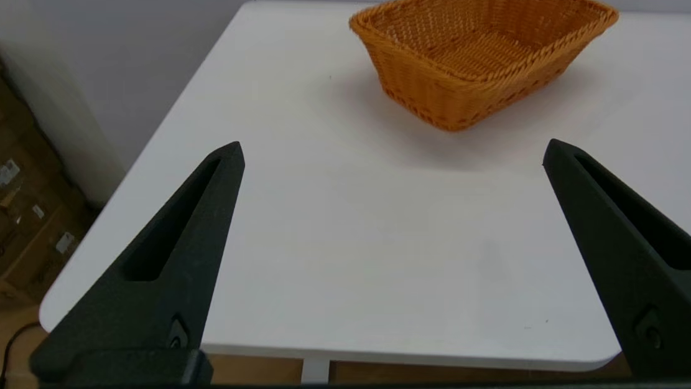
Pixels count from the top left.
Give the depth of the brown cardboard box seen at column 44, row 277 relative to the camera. about 102.6cm
